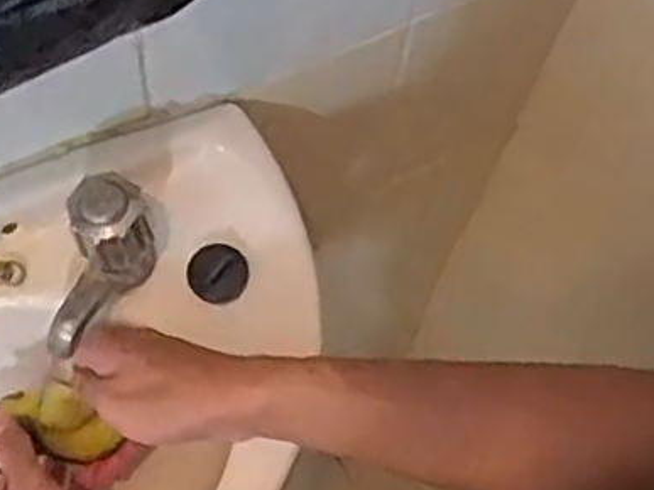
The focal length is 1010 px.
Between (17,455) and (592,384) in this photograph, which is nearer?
(592,384)

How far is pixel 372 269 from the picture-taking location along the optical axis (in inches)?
41.36

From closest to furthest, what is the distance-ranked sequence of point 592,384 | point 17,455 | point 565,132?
point 592,384
point 17,455
point 565,132

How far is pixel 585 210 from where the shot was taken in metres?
1.027

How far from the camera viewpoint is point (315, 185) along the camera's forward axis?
96.4 cm

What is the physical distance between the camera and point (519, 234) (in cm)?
106.0

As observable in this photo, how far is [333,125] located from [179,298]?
32.3cm

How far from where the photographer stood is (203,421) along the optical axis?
553 millimetres

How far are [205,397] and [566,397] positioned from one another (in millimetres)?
191

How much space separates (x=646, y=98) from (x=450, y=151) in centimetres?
17.4

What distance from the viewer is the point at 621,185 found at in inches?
39.32

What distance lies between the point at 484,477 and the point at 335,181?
48.5cm

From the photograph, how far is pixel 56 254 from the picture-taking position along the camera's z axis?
2.119ft

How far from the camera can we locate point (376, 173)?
96.6cm

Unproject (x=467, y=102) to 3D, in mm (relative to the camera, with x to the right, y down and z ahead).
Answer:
(124, -128, 927)

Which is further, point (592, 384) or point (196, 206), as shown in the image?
point (196, 206)

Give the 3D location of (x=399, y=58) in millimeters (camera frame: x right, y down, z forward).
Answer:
(54, -141, 779)

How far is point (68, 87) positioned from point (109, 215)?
4.04 inches

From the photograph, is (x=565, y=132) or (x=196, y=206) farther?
(x=565, y=132)

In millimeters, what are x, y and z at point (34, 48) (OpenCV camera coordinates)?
(-122, -82, 413)

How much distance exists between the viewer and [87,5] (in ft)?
1.330

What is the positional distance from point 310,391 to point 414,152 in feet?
1.498

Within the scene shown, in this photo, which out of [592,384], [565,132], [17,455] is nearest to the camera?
[592,384]
